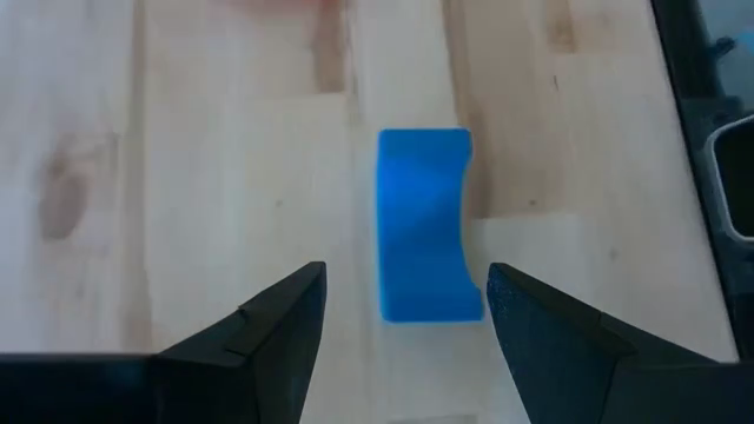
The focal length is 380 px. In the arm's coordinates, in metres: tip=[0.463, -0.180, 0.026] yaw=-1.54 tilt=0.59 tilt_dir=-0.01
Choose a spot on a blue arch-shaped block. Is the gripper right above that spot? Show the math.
Blue arch-shaped block: at (427, 224)
Going straight down, the gripper lands at: (408, 286)
Gap right in the picture ≈ 0.007 m
Gap up in the picture ≈ 0.020 m
Picture right, in the arm's axes = (cos(yaw), sin(yaw)) = (cos(-1.54), sin(-1.54)) = (0.031, -1.000)
Picture up, in the arm's axes = (-sin(yaw), cos(yaw)) = (1.000, 0.031)
Move = gap right × picture right + gap up × picture up = 0.007 × (0.031, -1.000) + 0.020 × (1.000, 0.031) = (0.020, -0.006) m
Target = tip + move = (0.463, -0.180) + (0.020, -0.006) = (0.483, -0.186) m
Length of the move = √(0.020² + (-0.006)²) = 0.021 m
Lined up (within 0.02 m)? 0.021 ≥ 0.02, so no
